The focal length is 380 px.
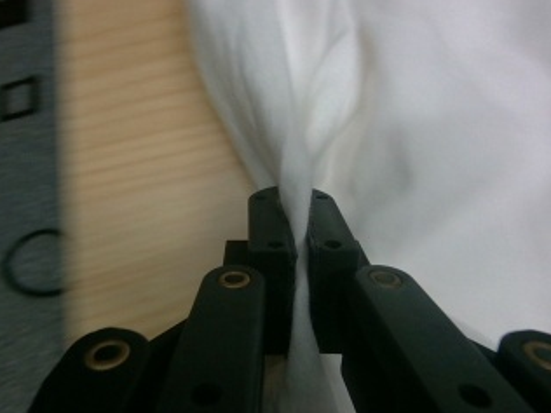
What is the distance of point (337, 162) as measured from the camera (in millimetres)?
127

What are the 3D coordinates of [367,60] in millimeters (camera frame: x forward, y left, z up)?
(145, -34, 55)

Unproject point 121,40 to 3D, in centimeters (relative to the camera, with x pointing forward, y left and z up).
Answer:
(16.4, 6.9, 7.4)

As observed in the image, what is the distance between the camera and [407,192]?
0.394ft

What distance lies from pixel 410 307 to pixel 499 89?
110 mm

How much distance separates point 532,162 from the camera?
0.409 feet

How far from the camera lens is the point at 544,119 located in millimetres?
132

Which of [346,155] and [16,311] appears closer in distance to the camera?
[346,155]

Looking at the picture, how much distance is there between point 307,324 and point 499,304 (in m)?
0.059

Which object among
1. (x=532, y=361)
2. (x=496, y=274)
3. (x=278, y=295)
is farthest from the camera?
(x=496, y=274)

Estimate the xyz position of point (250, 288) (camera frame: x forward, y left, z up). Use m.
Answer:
(0.070, 0.005, -0.015)

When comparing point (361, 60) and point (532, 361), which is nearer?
point (532, 361)

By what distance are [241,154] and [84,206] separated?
0.061 m

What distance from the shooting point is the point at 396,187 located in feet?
0.399

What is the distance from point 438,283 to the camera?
0.360 feet

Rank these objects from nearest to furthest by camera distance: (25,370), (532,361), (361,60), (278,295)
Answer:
1. (532,361)
2. (278,295)
3. (361,60)
4. (25,370)

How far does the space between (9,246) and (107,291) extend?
0.848 m

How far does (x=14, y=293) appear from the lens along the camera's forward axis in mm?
749

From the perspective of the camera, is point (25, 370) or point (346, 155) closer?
point (346, 155)

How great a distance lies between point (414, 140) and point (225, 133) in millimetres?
63

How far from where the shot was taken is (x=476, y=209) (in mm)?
117

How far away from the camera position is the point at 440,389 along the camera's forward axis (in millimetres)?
50

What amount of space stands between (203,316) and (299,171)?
5.4 centimetres
